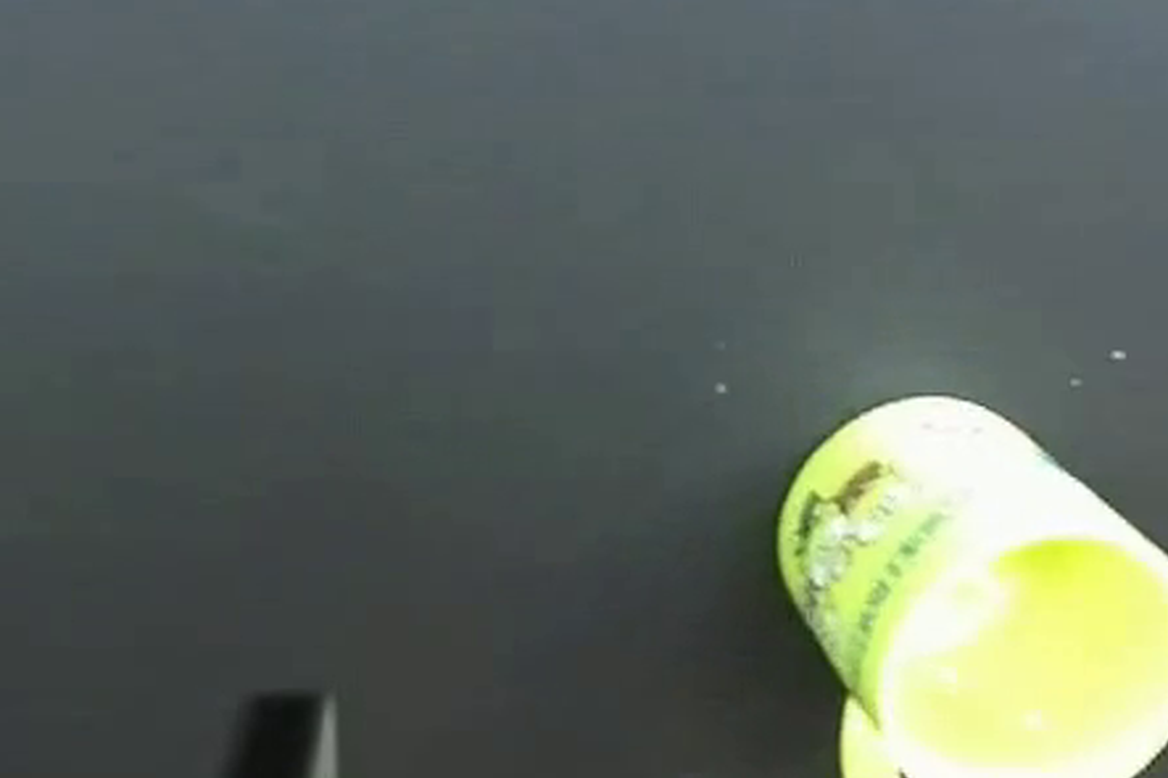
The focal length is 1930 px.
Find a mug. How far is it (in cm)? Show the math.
Pixel: (1037, 610)
Edge pixels: (836, 670), (1142, 536)
Span in pixels = √((1142 - 836)² + (670 - 536)²) = 334 px
True span ≈ 8.6 cm
Distance = focal length × true span / span in pixels = 1930 × 8.6 / 334 = 49.7 cm
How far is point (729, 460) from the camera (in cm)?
56.9
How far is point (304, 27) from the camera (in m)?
0.498
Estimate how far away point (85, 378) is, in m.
0.527
